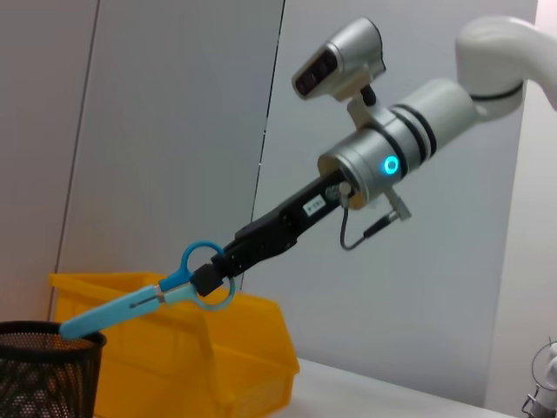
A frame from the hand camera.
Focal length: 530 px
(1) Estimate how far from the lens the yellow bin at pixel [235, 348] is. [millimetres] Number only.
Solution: 566
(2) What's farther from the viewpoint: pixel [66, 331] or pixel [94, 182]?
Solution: pixel [94, 182]
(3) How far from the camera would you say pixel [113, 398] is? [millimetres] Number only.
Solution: 483
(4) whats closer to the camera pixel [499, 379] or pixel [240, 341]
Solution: pixel [240, 341]
